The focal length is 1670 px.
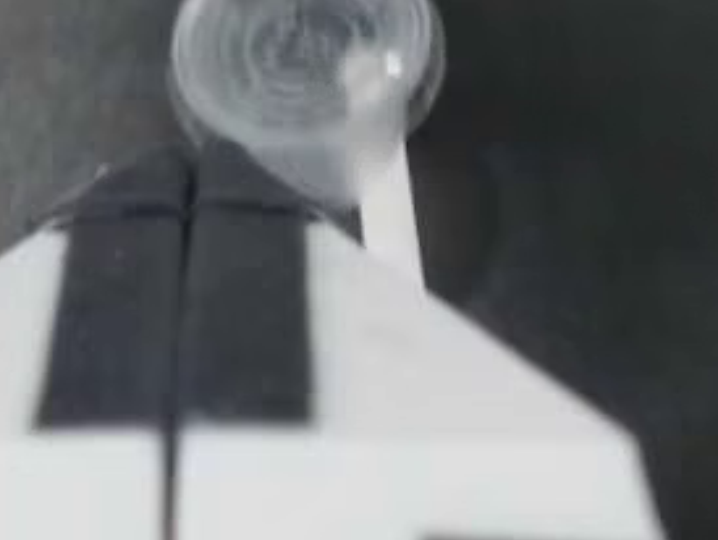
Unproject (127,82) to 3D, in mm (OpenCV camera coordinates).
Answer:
(-45, -36, 320)

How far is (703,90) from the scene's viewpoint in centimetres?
30.7

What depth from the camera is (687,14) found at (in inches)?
12.44

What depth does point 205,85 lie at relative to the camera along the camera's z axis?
275 millimetres

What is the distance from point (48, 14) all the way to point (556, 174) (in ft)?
0.352

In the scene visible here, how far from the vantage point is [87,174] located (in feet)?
1.013

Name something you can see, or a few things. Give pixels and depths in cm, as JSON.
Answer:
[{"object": "strip", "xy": [386, 211], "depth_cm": 29.8}, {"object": "cup", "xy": [305, 51], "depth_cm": 28.2}]

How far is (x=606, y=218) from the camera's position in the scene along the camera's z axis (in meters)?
0.295

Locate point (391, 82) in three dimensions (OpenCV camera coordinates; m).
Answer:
(0.005, -0.031, 0.277)

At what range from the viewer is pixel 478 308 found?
0.943 feet

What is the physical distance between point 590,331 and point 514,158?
0.038 meters

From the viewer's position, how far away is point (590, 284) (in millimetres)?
288

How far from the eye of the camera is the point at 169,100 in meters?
0.316
